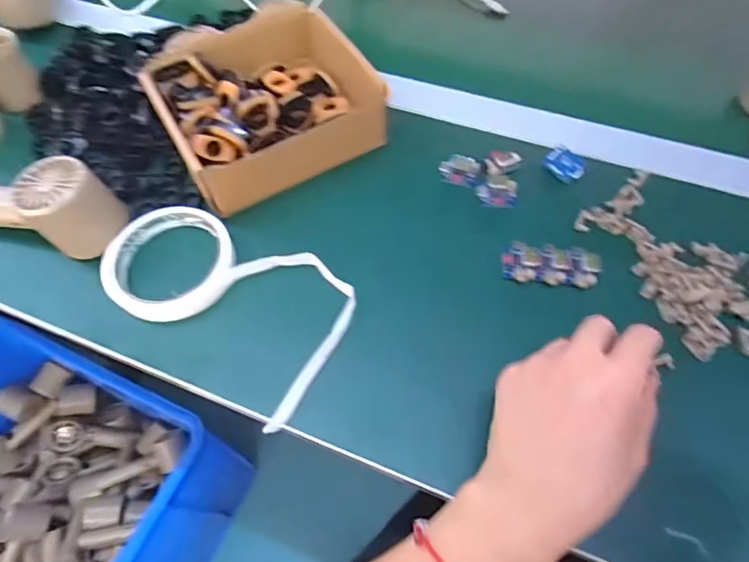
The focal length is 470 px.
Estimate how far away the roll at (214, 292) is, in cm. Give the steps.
Endpoints: (132, 220), (315, 378)
Actual span ≈ 18.0 cm
Span in the image = √((315 − 132)² + (378 − 220)²) = 242 px
Depth = focal length × actual span / span in the image = 470 × 18.0 / 242 = 35.0 cm
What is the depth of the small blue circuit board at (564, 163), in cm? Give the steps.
Endpoints: (548, 152), (581, 177)
Actual span ≈ 3.4 cm
Span in the image = √((581 − 548)² + (177 − 152)²) = 41 px
Depth = focal length × actual span / span in the image = 470 × 3.4 / 41 = 39.0 cm
